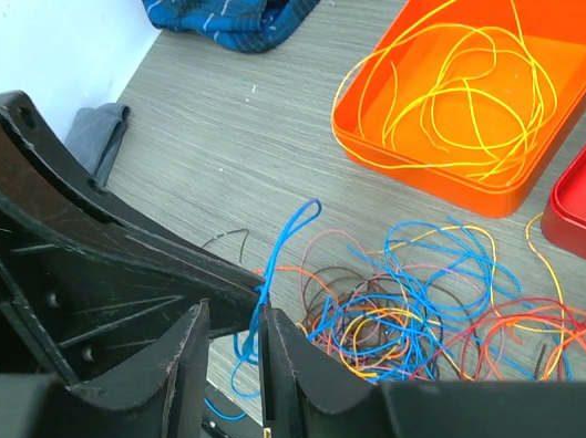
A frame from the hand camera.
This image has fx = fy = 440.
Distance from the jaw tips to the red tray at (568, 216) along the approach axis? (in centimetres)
14.4 cm
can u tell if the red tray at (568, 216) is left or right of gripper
Right
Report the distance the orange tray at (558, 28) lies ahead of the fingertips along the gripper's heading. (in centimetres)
33.4 cm
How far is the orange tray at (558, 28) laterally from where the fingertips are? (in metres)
Right by 0.288 m
